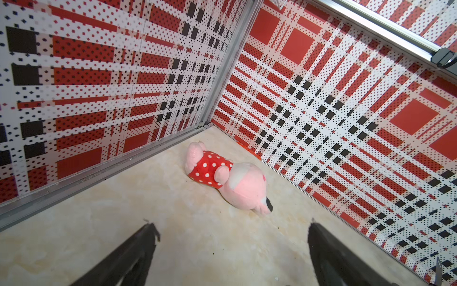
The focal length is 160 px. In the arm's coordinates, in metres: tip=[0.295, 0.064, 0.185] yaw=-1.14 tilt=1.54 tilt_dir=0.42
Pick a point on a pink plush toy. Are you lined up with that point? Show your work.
Pink plush toy: pixel (237, 183)
Spot straight below the gripper: below the image
Gap right in the image ~ 0.070 m
Gap up in the image ~ 0.176 m
Image right, in the arm's axes = (cos(yaw), sin(yaw)) = (cos(-1.14), sin(-1.14)) = (0.418, -0.909)
Image up, in the arm's axes = (-sin(yaw), cos(yaw)) = (0.909, 0.418)
Move = gap right * image right + gap up * image up = 0.070 * (0.418, -0.909) + 0.176 * (0.909, 0.418) = (0.189, 0.010) m
New position = tip + move = (0.295, 0.064) + (0.189, 0.010) = (0.484, 0.074) m
Distance to move = sqrt(0.189**2 + 0.010**2) = 0.189 m
Lined up (within 0.02 m)? 0.189 >= 0.02, so no
